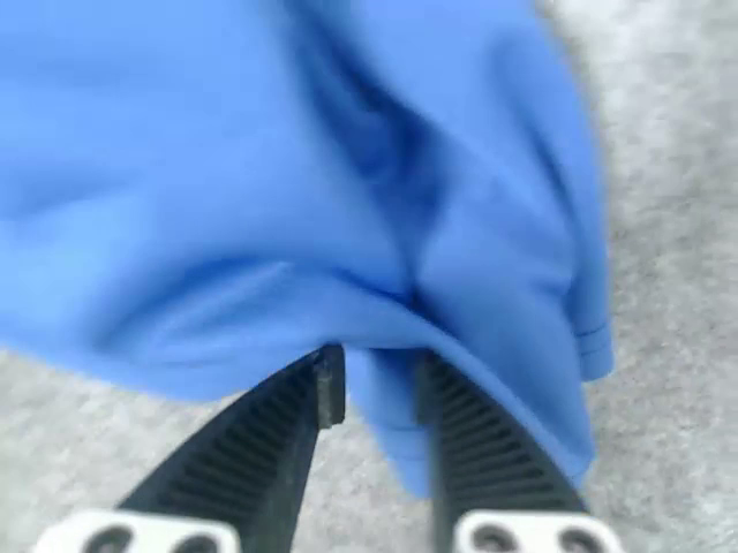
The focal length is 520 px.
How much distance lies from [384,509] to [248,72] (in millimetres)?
161

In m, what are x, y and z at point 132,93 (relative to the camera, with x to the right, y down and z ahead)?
(-0.061, -0.045, 0.129)

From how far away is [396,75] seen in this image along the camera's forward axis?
0.124 metres

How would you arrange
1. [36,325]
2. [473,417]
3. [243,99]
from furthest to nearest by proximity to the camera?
[36,325] → [243,99] → [473,417]

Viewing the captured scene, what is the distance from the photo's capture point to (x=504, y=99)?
0.415 ft

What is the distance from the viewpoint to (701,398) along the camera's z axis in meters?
0.180

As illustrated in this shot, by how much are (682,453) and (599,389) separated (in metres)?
0.045

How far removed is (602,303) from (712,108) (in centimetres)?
6.1

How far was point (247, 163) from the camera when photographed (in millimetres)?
130

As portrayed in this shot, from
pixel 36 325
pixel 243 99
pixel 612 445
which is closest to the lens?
pixel 243 99

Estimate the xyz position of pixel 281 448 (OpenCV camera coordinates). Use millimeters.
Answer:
(-18, 32, 96)

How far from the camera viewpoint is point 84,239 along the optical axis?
13.9 cm

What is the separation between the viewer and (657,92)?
0.457ft

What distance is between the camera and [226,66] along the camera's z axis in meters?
0.125

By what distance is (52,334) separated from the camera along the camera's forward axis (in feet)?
0.490

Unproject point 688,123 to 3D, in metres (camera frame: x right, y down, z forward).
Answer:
(0.085, -0.042, 0.143)

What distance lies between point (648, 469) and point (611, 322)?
67 mm

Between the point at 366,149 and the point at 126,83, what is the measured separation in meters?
0.061

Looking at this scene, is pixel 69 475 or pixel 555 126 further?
pixel 69 475

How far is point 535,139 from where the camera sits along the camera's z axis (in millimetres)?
130

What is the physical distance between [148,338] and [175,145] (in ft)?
0.182

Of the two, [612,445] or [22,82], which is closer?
[22,82]
